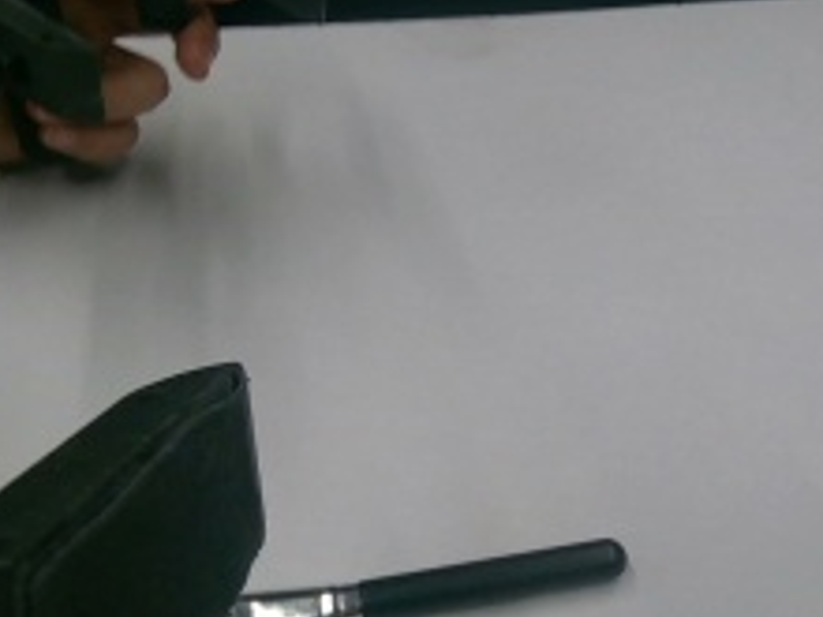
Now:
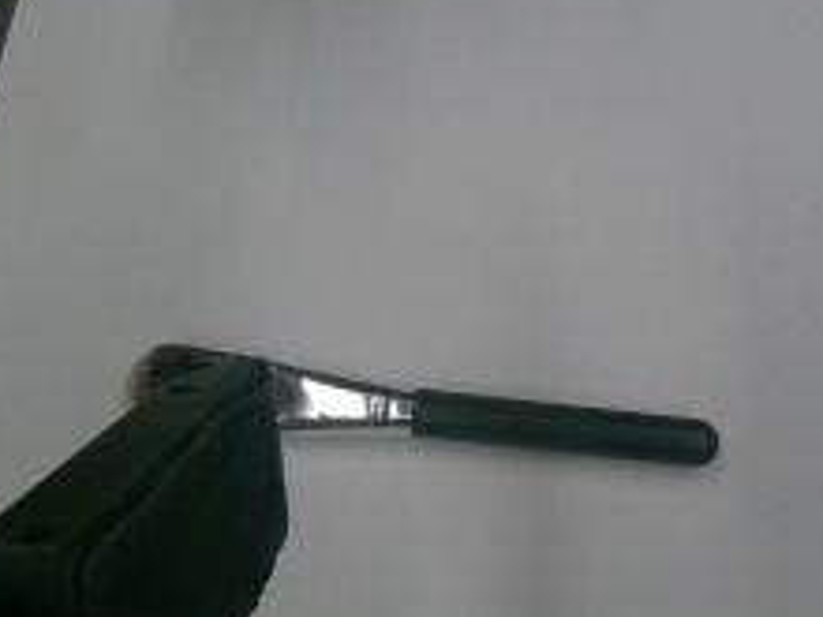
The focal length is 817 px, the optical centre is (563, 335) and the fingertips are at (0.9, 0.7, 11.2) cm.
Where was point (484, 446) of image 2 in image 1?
out of view
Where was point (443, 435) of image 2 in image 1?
[389, 616]
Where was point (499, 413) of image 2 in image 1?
[432, 579]
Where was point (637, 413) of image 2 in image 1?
[551, 547]
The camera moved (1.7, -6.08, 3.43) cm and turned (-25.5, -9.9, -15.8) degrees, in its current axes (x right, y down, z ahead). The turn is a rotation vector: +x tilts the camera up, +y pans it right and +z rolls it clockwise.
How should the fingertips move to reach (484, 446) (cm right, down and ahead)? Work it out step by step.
Same point in image 1: out of view, so can't triangulate
Estimated depth ≈ 20.3 cm
Right of the camera = (x − centre x) × depth ÷ focal length = (484 − 563) × 20.3 ÷ 817 = -2.0 cm
Down from the camera = (y − centre y) × depth ÷ focal length = (446 − 335) × 20.3 ÷ 817 = 2.8 cm
From the fingertips = (right, down, depth) − fingertips = (-2.0, 2.8, 20.3) − (0.9, 0.7, 11.2) = (-2.9, 2.1, 9.1) cm
Would closing now pinch that exact spot? no
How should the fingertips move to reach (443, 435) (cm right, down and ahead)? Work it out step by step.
Same point in image 1: (389, 616)
Lens distortion: small
With the camera's turn undone = (389, 616) rotated by (25.5, 9.9, 15.8) degrees = (521, 208)
Disparity in y = 208 − 435 = -227 px
Pixels from centre = 208 − 335 = -127 px
Depth = (focal length × move down − pixels from centre × move ahead) ÷ disparity = (817 × (-6.08) − (-127) × 3.43) ÷ (-227) = (-4967.36 − (-435.61)) ÷ (-227) = -4531.75 ÷ (-227) = 20.0 cm
Right of the camera = (x − centre x) × depth ÷ focal length = (443 − 563) × 20.0 ÷ 817 = -2.9 cm
Down from the camera = (y − centre y) × depth ÷ focal length = (435 − 335) × 20.0 ÷ 817 = 2.4 cm
From the fingertips = (right, down, depth) − fingertips = (-2.9, 2.4, 20.0) − (0.9, 0.7, 11.2) = (-3.8, 1.7, 8.8) cm
Would closing now pinch that exact spot? no
